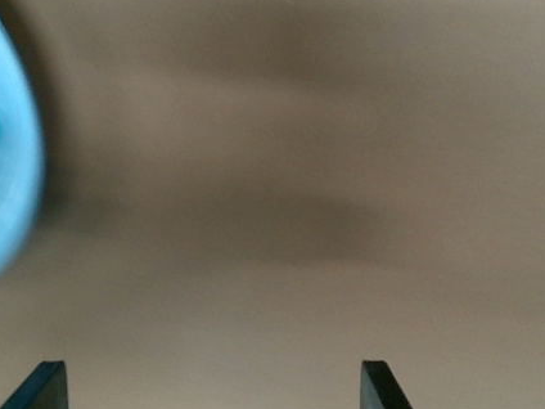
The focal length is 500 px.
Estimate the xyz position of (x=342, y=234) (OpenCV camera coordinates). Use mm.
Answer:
(34, 15, 248)

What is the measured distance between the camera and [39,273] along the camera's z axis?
25.7 cm

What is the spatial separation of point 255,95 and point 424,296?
0.457ft

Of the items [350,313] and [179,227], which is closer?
[179,227]

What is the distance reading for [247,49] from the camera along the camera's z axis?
205mm

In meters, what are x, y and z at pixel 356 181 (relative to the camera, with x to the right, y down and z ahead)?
(0.039, -0.011, 0.235)

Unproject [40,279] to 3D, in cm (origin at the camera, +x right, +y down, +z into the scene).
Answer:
(-12.3, 4.0, 25.9)

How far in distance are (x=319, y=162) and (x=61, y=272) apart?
0.15 meters

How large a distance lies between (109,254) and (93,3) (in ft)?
0.40

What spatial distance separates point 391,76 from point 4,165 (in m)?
0.17

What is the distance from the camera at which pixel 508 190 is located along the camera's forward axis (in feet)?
0.78

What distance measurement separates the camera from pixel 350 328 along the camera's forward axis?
277 mm

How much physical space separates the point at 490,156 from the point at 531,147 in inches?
0.71

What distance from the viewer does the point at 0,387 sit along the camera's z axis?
298mm

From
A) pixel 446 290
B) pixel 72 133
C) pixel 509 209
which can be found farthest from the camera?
pixel 446 290

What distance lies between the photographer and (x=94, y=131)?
220mm

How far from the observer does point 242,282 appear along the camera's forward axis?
0.26 metres

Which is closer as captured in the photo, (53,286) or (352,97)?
(352,97)

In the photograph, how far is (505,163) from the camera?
0.23m

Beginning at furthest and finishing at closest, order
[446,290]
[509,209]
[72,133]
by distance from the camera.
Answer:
[446,290]
[509,209]
[72,133]

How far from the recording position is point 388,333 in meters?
0.28

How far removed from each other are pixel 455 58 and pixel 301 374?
0.623 ft

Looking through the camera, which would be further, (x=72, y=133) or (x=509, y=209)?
(x=509, y=209)
